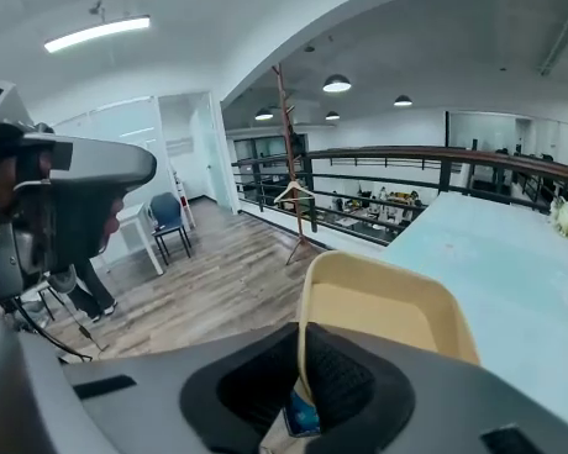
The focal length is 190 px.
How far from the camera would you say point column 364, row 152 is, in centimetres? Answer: 129
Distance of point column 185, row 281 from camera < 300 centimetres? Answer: yes
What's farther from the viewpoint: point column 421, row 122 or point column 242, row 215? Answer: point column 421, row 122
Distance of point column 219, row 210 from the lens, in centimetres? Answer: 418
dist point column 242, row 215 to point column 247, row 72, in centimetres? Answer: 236
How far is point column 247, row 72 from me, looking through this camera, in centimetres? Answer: 208
